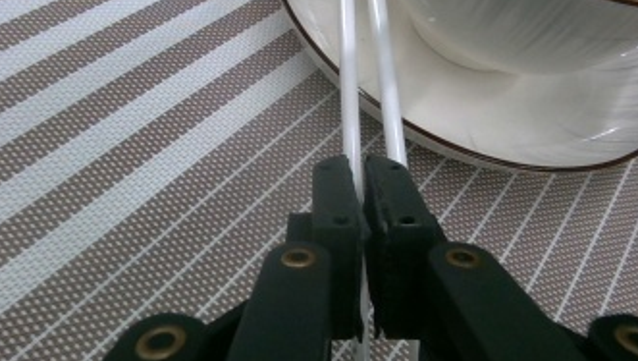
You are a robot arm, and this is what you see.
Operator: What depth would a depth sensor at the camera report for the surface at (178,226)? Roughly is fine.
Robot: 0.13 metres
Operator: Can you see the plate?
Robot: Yes
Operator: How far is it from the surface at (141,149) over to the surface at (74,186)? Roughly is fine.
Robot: 0.02 metres
